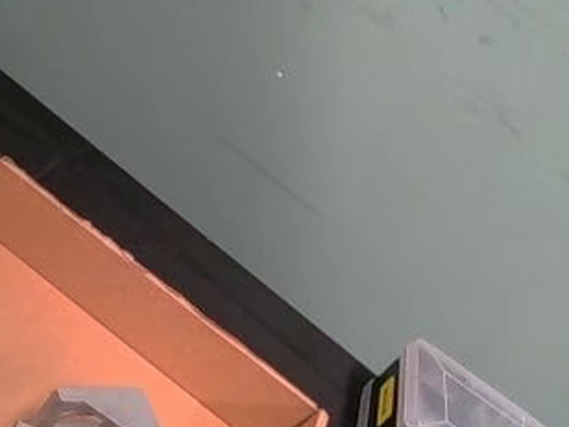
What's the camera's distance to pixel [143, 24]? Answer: It's about 733 millimeters away.
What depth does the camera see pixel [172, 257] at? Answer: Around 432 millimeters.
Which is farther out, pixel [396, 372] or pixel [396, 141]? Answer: Pixel [396, 141] lies farther out.
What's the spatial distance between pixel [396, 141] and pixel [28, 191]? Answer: Close to 431 millimeters.
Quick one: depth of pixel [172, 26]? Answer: Close to 724 millimeters.
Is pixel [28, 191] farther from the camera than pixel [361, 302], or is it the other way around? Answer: Pixel [361, 302] is deeper.
